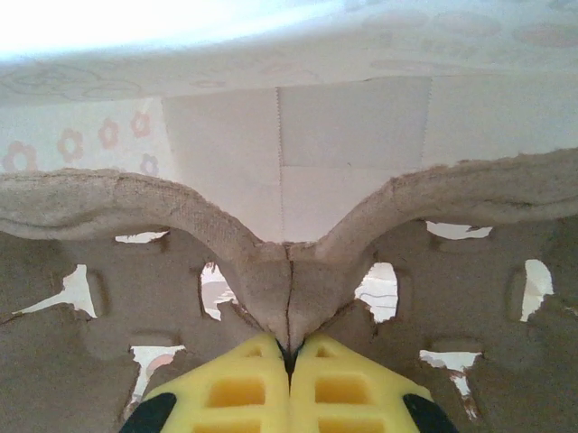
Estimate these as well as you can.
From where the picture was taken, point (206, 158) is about 20.8 centimeters away.
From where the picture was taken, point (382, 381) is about 6.7 centimeters away.
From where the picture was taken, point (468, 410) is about 10.2 centimeters away.
